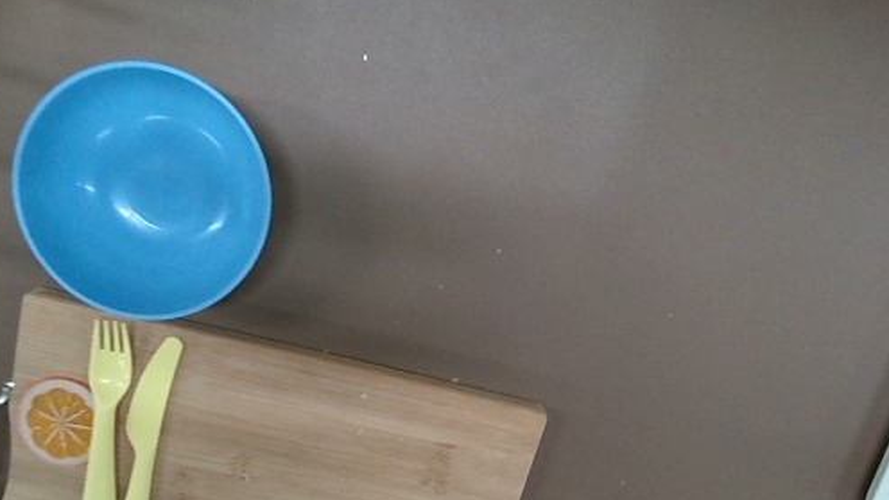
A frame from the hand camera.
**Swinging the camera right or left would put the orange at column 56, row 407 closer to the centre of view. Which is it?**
Left

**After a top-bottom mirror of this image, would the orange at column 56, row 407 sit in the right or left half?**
Left

